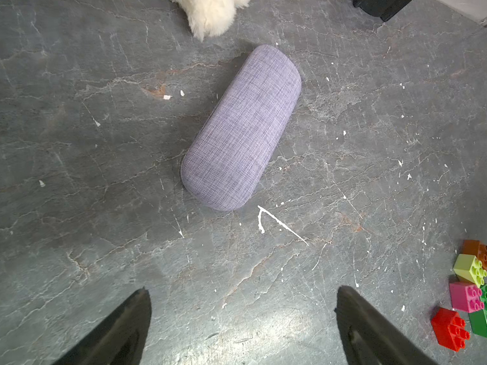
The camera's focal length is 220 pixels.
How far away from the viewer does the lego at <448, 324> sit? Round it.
Around 27cm.
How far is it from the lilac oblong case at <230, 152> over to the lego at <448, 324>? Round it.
Around 35cm.
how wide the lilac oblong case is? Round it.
Around 6cm.
